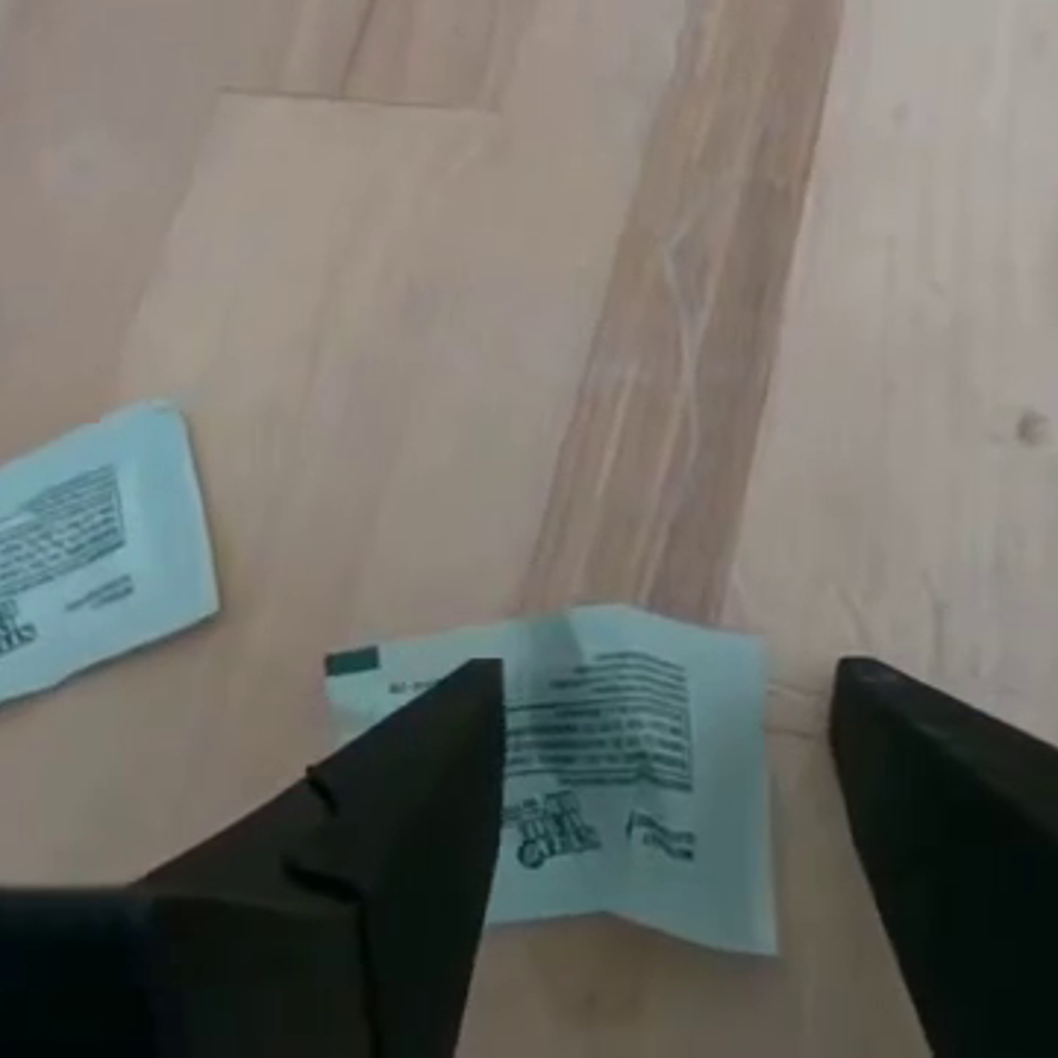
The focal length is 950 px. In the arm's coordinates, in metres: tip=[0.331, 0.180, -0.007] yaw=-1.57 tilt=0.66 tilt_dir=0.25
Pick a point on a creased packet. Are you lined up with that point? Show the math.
Creased packet: at (615, 756)
Going straight down, the gripper lands at: (670, 699)
Gap right in the image ≈ -0.007 m
Gap up in the image ≈ -0.007 m
Image right, in the arm's axes = (cos(yaw), sin(yaw)) = (cos(-1.57), sin(-1.57)) = (0.001, -1.000)
Image up, in the arm's axes = (-sin(yaw), cos(yaw)) = (1.000, 0.001)
Move = gap right · image right + gap up · image up = -0.007 · (0.001, -1.000) + (-0.007) · (1.000, 0.001) = (-0.007, 0.007) m
New position = tip + move = (0.331, 0.180) + (-0.007, 0.007) = (0.324, 0.187) m
Distance to move = √((-0.007)² + 0.007²) = 0.010 m
Lined up (within 0.02 m)? 0.010 < 0.02, so yes
